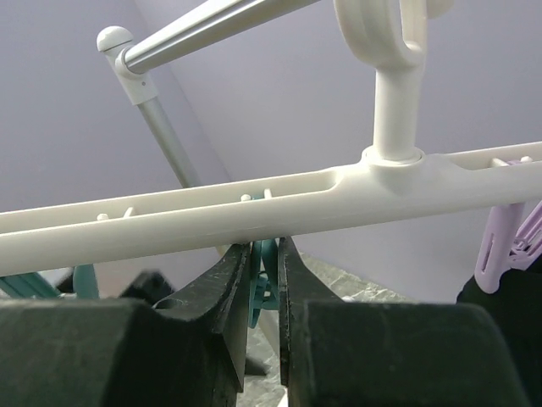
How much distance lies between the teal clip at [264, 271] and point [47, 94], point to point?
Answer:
About 72.1 cm
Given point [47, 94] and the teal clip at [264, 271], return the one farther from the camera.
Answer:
Point [47, 94]
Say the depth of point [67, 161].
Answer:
About 69.2 cm
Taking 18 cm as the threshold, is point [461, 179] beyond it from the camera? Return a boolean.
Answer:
False
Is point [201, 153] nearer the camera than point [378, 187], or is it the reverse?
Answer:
Point [378, 187]
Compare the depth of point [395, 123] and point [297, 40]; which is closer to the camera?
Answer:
Point [395, 123]
